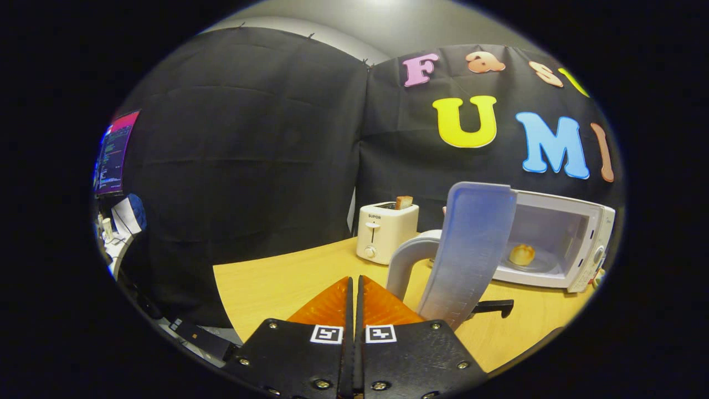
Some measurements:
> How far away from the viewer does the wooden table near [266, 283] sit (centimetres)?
32.5 cm
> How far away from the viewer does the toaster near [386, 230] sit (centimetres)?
43.7 cm
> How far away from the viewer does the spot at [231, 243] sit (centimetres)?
61.3 cm
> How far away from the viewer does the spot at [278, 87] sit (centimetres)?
60.6 cm
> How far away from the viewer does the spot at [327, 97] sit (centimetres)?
78.8 cm
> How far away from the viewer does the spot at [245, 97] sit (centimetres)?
51.5 cm
